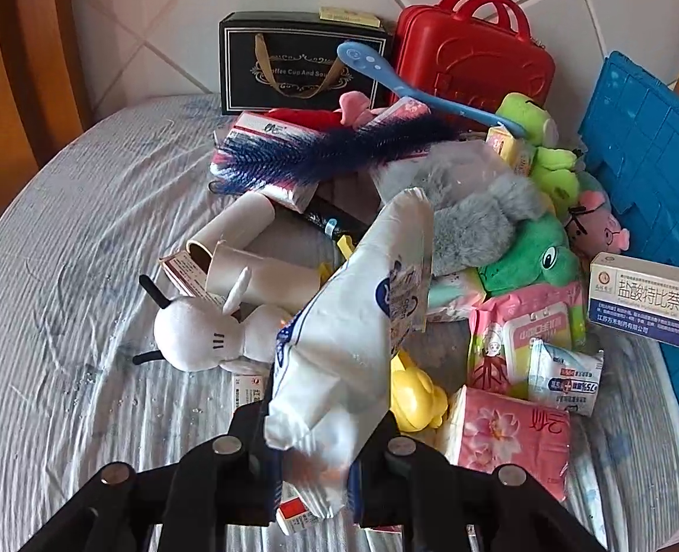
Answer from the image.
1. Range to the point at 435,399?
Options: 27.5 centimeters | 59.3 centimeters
27.5 centimeters
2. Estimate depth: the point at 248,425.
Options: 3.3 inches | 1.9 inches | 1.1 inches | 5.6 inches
3.3 inches
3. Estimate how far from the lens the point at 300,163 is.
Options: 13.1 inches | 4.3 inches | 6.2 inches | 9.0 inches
13.1 inches
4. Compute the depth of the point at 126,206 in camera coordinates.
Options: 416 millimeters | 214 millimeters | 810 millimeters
416 millimeters
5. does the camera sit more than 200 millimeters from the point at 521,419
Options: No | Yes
Yes
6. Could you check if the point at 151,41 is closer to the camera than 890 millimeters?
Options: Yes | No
Yes
